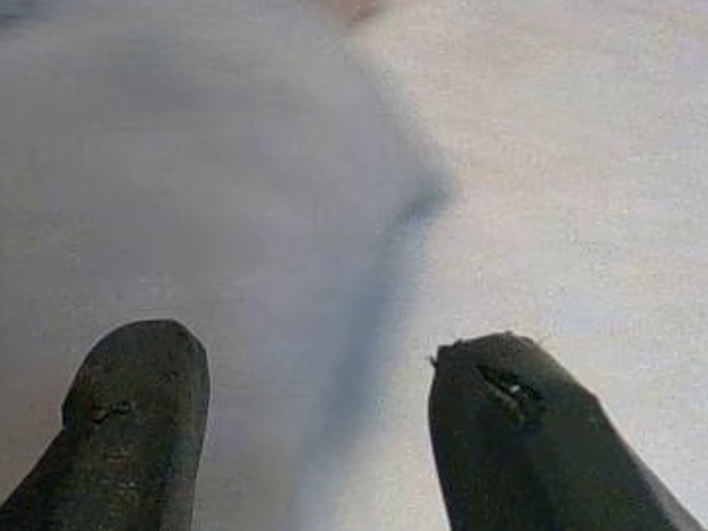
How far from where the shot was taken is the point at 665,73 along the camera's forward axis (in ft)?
2.381

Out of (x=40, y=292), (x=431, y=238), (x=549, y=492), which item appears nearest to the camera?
(x=549, y=492)

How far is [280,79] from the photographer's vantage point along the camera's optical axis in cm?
37.0

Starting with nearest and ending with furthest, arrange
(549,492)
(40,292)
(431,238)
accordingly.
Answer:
(549,492), (40,292), (431,238)

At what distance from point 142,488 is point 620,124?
0.633 meters

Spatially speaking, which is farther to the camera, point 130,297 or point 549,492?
point 130,297

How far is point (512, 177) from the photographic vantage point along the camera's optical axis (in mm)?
578

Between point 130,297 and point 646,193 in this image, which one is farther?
point 646,193

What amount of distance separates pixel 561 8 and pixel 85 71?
686 mm

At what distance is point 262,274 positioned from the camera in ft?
0.975

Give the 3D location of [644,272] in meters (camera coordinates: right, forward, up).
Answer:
(0.162, 0.477, -0.005)

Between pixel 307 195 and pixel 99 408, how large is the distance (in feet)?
0.877

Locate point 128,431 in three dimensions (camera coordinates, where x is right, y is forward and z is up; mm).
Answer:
(-21, 72, -15)

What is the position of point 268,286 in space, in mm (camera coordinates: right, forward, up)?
(-32, 297, -8)

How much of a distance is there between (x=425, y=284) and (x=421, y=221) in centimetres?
7.0

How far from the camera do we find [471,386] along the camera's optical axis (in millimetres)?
88

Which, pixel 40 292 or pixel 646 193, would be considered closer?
pixel 40 292

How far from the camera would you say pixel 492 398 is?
8.2 cm

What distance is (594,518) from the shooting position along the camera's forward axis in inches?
2.57

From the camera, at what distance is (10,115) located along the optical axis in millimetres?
273

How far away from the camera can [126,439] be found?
2.80 inches

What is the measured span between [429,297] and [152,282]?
225 mm

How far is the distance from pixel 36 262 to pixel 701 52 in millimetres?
684
